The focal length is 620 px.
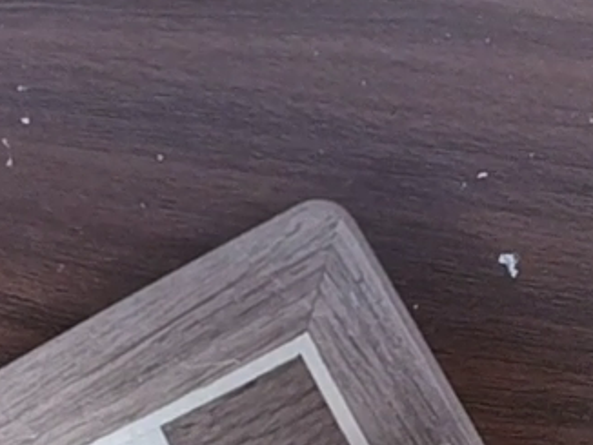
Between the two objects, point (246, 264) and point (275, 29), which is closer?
point (246, 264)

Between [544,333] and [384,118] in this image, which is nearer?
[544,333]

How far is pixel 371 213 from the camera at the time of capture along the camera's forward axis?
0.480ft

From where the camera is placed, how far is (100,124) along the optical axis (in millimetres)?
162

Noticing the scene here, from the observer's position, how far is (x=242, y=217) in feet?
0.490

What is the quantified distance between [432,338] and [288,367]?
0.130ft

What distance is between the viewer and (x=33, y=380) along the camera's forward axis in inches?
4.62

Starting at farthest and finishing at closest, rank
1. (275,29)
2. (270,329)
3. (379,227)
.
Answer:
1. (275,29)
2. (379,227)
3. (270,329)

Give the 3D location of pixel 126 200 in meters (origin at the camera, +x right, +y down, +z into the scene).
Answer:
(-0.044, -0.006, 0.154)

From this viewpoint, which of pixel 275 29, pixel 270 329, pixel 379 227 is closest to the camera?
pixel 270 329

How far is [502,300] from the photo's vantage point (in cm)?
13.7

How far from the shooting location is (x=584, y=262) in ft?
0.450

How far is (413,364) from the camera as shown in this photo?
0.362 feet

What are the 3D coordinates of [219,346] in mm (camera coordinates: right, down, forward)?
(-15, 23, 116)

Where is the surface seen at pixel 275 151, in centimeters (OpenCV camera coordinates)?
(-0.5, -1.8, 15.4)

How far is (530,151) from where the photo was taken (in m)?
0.147

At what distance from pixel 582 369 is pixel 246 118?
10.4cm

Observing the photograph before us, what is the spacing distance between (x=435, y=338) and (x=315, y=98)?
68 mm

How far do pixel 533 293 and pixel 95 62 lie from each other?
0.134 metres

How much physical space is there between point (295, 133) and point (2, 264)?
0.085 meters

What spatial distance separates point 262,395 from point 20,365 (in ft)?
0.171

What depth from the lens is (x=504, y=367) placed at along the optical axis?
0.132 metres

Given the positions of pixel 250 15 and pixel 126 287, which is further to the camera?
pixel 250 15
